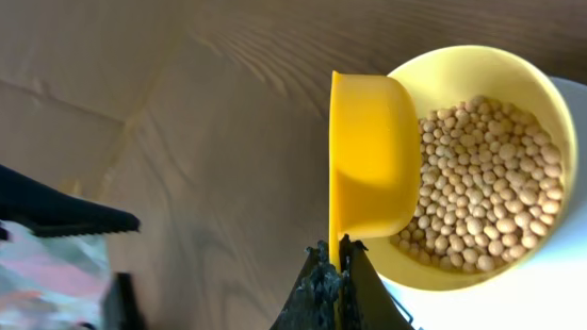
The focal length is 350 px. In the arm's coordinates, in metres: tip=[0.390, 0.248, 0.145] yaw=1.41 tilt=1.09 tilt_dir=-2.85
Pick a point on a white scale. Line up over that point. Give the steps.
White scale: at (584, 296)
Spot straight below the gripper: (447, 301)
Error right in the picture ≈ 0.046 m
Error up in the picture ≈ 0.001 m
Picture right, in the arm's axes = (cos(yaw), sin(yaw)) = (cos(1.41), sin(1.41)) = (0.160, 0.987)
Picture up, in the arm's axes = (-sin(yaw), cos(yaw)) = (-0.987, 0.160)
Move = error right × picture right + error up × picture up = 0.046 × (0.160, 0.987) + 0.001 × (-0.987, 0.160) = (0.006, 0.046) m
Target = tip + move = (0.390, 0.248) + (0.006, 0.046) = (0.396, 0.294) m
Length of the move = √(0.006² + 0.046²) = 0.046 m
Lined up before the move (within 0.02 m)? 0.046 ≥ 0.02, so no
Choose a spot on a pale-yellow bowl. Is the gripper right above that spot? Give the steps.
Pale-yellow bowl: at (454, 73)
Spot straight below the gripper: (447, 301)
Error right in the picture ≈ 0.025 m
Error up in the picture ≈ 0.108 m
Picture right, in the arm's axes = (cos(yaw), sin(yaw)) = (cos(1.41), sin(1.41)) = (0.160, 0.987)
Picture up, in the arm's axes = (-sin(yaw), cos(yaw)) = (-0.987, 0.160)
Move = error right × picture right + error up × picture up = 0.025 × (0.160, 0.987) + 0.108 × (-0.987, 0.160) = (-0.103, 0.042) m
Target = tip + move = (0.390, 0.248) + (-0.103, 0.042) = (0.287, 0.290) m
Length of the move = √((-0.103)² + 0.042²) = 0.111 m
Lined up (within 0.02 m)? 0.111 ≥ 0.02, so no
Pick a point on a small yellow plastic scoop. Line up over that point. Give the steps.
Small yellow plastic scoop: at (374, 120)
Spot straight below the gripper: (447, 301)
Error right in the picture ≈ 0.015 m (measured in the arm's xy plane; from this camera angle, the point appears left of the landing spot)
Error up in the picture ≈ 0.048 m
Picture right, in the arm's axes = (cos(yaw), sin(yaw)) = (cos(1.41), sin(1.41)) = (0.160, 0.987)
Picture up, in the arm's axes = (-sin(yaw), cos(yaw)) = (-0.987, 0.160)
Move = error right × picture right + error up × picture up = 0.015 × (0.160, 0.987) + 0.048 × (-0.987, 0.160) = (-0.045, 0.022) m
Target = tip + move = (0.390, 0.248) + (-0.045, 0.022) = (0.345, 0.270) m
Length of the move = √((-0.045)² + 0.022²) = 0.050 m
Lined up before the move (within 0.02 m)? 0.050 ≥ 0.02, so no
